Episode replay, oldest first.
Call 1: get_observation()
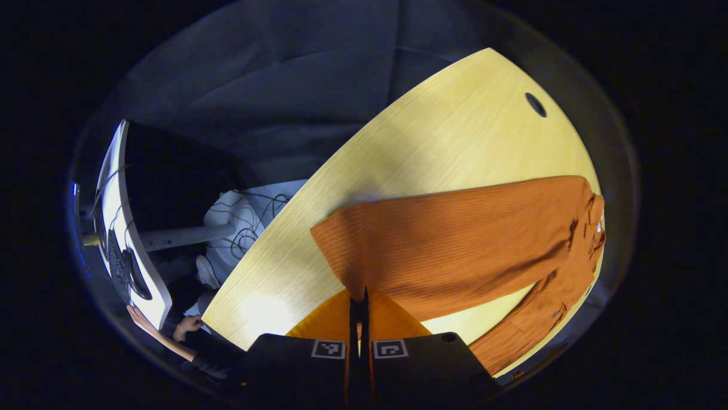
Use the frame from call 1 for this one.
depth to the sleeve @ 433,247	15.2cm
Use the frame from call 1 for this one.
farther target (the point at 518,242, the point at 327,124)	the point at 327,124
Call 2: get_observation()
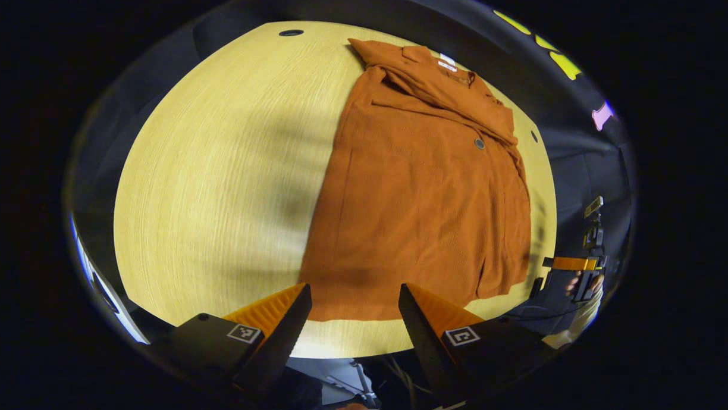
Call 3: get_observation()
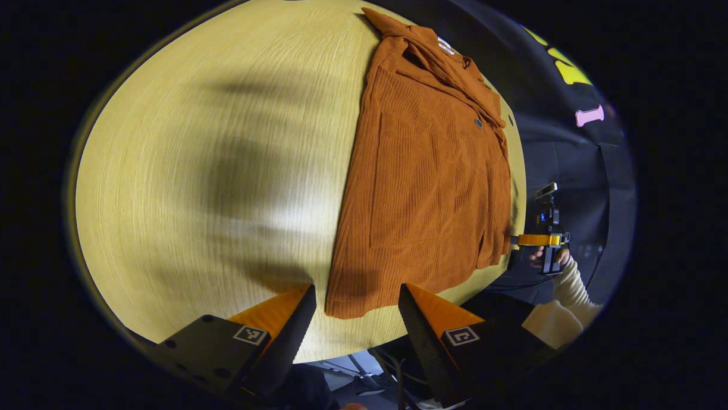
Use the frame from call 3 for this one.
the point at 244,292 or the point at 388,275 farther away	the point at 388,275
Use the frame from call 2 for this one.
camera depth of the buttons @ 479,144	27.4cm
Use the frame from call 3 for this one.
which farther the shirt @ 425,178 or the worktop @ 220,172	the shirt
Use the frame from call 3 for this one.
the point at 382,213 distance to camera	16.6cm
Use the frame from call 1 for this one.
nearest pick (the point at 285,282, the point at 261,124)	the point at 285,282
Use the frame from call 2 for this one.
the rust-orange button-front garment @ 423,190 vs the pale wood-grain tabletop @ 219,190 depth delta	5.9cm
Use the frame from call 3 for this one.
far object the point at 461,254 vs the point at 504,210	the point at 504,210
